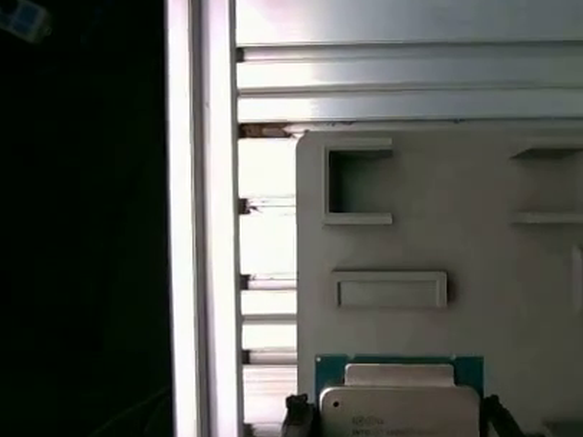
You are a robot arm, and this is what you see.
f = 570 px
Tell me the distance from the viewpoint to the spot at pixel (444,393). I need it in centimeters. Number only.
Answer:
14.6
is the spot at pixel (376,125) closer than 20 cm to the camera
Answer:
no
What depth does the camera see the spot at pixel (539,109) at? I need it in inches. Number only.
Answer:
11.2
